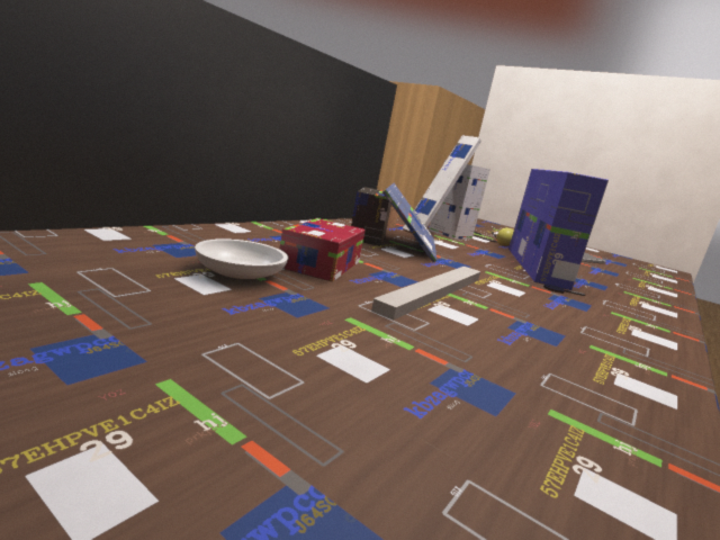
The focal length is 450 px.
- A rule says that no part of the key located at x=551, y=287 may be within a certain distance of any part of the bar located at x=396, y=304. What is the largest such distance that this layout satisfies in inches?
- 4.3 inches.
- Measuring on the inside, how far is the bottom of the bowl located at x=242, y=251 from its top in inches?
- 0.7 inches.
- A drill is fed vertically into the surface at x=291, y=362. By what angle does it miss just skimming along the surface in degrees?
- 90°.
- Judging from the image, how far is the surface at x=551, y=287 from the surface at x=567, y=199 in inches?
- 5.0 inches.
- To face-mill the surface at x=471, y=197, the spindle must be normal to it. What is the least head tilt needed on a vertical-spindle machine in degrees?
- 90°.
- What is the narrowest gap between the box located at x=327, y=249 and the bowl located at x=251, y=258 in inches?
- 0.3 inches.
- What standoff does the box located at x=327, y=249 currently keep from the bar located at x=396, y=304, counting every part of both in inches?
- 2.8 inches.
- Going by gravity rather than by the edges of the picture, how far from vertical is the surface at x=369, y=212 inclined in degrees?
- 0°.
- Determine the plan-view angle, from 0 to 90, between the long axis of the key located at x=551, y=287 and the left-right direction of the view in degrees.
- 6°.
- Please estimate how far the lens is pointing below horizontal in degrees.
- 15°.
